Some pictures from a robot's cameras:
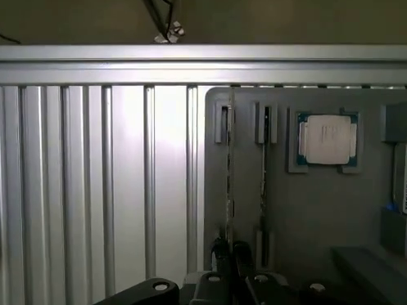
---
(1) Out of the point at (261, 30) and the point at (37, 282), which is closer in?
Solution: The point at (37, 282)
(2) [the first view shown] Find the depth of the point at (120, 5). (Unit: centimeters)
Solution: 115.4 centimeters
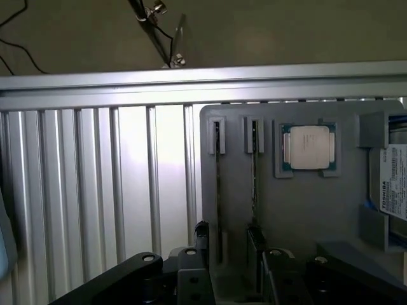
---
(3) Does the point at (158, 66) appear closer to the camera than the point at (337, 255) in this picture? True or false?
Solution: False
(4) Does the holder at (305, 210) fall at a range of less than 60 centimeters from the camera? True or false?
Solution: True
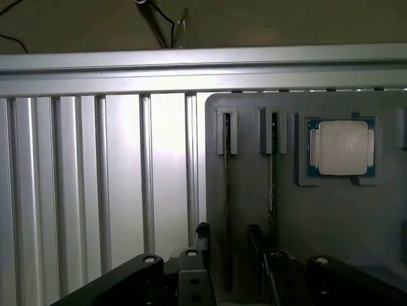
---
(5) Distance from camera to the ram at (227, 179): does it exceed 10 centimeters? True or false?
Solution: True
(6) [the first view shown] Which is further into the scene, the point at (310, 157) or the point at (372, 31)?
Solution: The point at (372, 31)
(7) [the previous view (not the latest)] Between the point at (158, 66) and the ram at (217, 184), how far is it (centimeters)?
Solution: 99.7 centimeters
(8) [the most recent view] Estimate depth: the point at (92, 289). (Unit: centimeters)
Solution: 7.8 centimeters
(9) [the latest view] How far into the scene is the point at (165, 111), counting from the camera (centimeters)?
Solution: 21.5 centimeters
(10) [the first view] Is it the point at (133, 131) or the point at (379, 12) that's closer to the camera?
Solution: The point at (133, 131)
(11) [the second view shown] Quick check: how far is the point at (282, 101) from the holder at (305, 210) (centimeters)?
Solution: 11.5 centimeters
